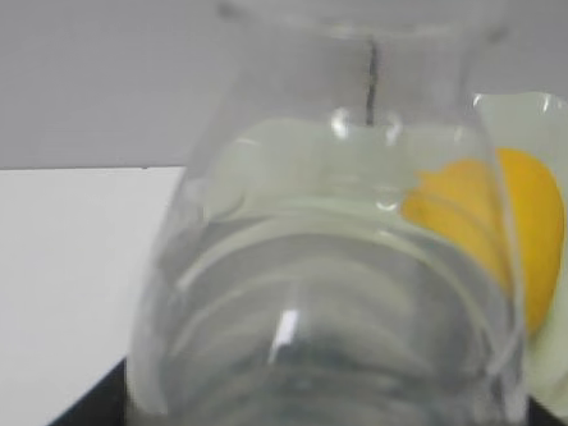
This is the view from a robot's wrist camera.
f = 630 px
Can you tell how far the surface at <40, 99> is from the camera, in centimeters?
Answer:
36.9 cm
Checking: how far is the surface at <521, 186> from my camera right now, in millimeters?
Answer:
246 mm
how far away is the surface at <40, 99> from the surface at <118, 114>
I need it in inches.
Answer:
1.7 in
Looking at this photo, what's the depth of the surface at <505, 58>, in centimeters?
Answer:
35.7 cm
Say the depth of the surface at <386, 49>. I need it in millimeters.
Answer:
355 mm
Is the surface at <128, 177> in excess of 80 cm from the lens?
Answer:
no
